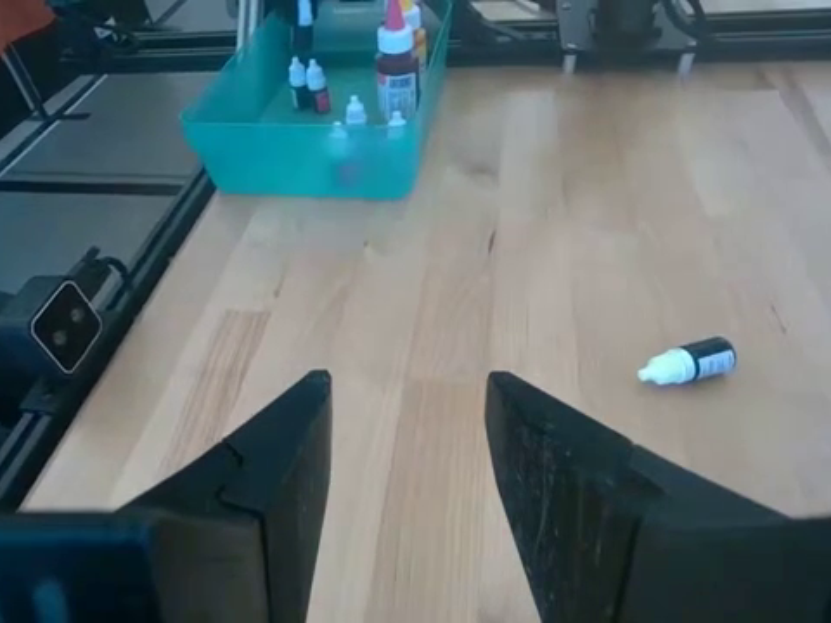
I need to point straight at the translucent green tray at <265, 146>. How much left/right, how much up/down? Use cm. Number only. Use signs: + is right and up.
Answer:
(-8.3, 2.1)
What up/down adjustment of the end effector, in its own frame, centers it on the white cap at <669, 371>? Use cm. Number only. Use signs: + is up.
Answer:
-7.7
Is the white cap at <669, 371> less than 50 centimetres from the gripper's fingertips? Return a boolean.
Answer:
true
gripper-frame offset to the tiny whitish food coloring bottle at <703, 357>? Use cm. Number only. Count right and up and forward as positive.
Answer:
(16.7, -7.0, 16.7)
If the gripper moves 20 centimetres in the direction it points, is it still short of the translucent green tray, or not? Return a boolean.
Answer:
true
